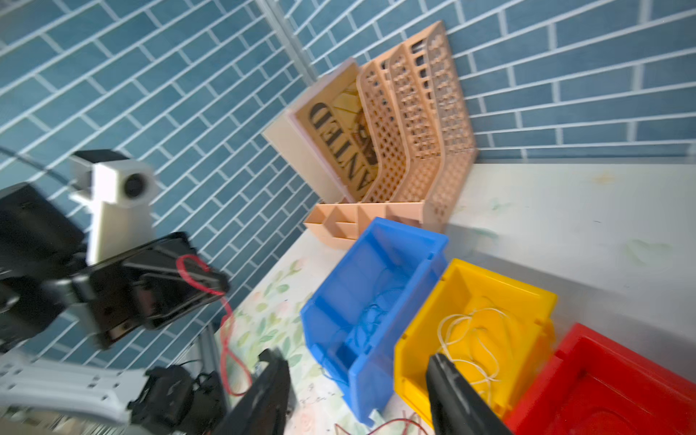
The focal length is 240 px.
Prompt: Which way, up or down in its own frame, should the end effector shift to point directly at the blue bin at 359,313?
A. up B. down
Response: B

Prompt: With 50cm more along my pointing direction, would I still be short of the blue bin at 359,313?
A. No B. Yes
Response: A

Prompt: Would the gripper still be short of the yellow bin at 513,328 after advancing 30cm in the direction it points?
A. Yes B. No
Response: B

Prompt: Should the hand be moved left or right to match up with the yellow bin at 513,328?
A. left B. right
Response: B

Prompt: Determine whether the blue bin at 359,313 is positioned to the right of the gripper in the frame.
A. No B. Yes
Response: B

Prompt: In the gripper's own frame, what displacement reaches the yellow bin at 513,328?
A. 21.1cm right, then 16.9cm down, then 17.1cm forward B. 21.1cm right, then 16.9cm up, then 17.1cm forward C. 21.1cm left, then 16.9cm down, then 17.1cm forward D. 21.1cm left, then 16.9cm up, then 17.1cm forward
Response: A

